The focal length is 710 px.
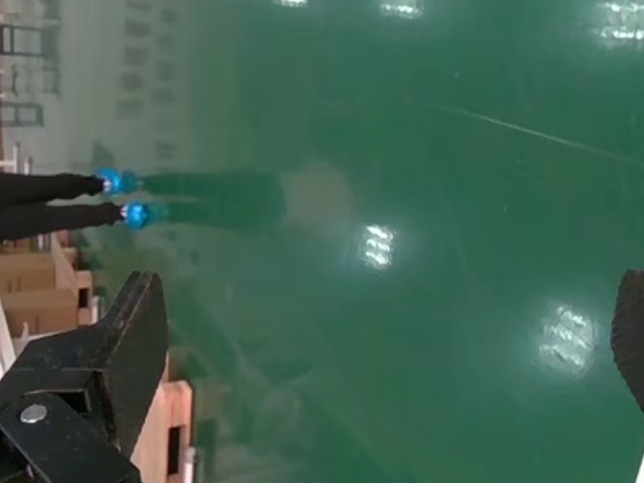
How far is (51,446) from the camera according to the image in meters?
0.098

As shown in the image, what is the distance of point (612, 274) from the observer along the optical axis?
0.405m

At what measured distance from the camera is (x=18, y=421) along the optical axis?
104 mm

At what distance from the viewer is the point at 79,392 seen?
114mm

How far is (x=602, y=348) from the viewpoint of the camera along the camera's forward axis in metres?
0.413
